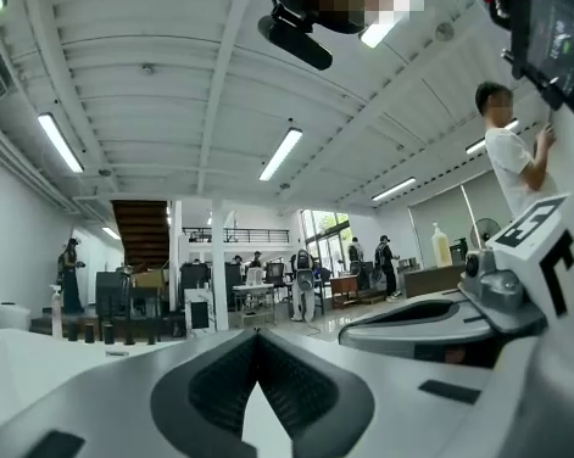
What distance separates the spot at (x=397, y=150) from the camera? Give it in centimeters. 316.3 cm
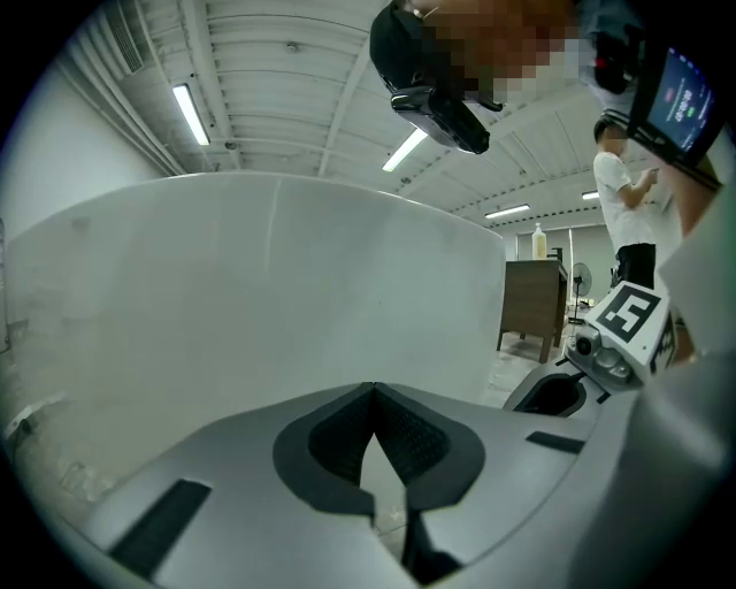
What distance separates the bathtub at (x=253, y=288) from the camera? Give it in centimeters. 15.8 cm
